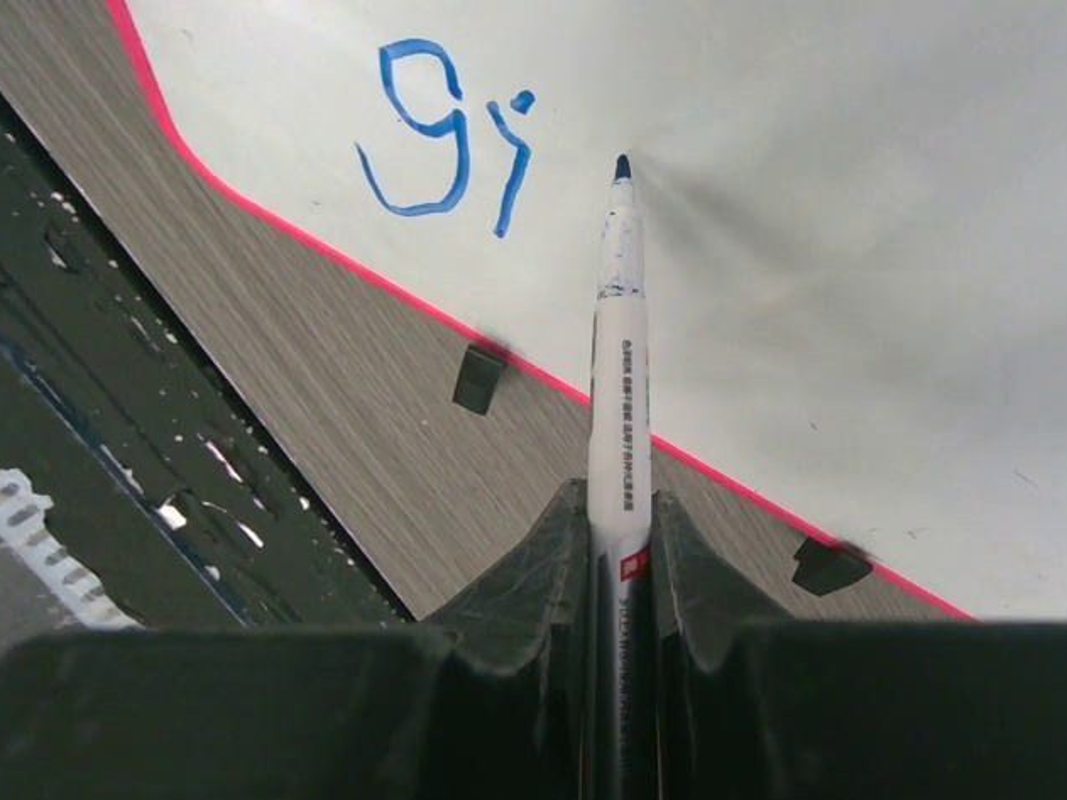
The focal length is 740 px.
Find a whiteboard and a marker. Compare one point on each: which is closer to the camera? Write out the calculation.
Whiteboard: pixel (1001, 203), depth ≈ 12.3 cm
Marker: pixel (618, 782), depth ≈ 9.3 cm
Depths: 9.3 < 12.3
Closer to the camera: marker
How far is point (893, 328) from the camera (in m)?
0.160
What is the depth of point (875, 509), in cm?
22.7
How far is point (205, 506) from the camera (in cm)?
30.4
